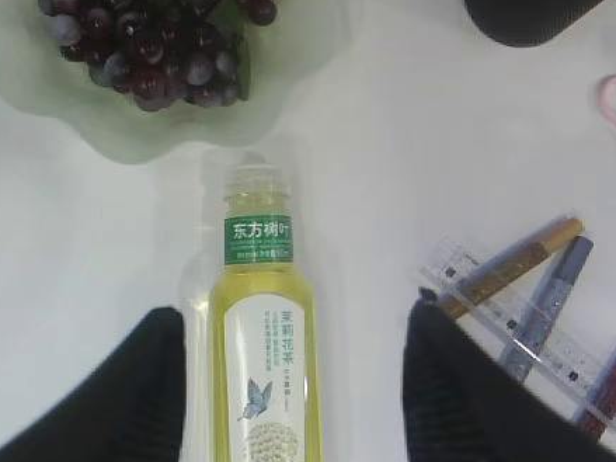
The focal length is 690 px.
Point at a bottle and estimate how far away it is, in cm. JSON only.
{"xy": [264, 385], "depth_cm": 36.7}
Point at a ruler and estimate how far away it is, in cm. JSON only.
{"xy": [560, 358], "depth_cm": 44.2}
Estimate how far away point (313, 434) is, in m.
0.374
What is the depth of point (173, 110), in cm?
41.8
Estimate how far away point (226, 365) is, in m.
0.371
